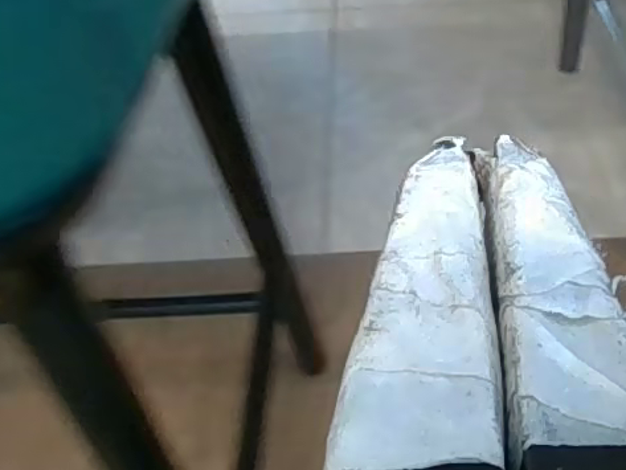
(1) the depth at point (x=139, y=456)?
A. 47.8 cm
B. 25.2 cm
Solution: A. 47.8 cm
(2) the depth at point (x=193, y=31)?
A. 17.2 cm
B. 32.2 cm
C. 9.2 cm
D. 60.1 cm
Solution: D. 60.1 cm
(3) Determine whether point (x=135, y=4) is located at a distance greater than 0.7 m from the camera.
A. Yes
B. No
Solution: B. No
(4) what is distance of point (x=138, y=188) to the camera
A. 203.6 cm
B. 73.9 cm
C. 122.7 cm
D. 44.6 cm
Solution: C. 122.7 cm
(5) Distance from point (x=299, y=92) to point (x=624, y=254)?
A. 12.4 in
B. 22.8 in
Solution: B. 22.8 in
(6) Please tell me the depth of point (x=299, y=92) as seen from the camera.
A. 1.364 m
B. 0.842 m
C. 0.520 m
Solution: A. 1.364 m
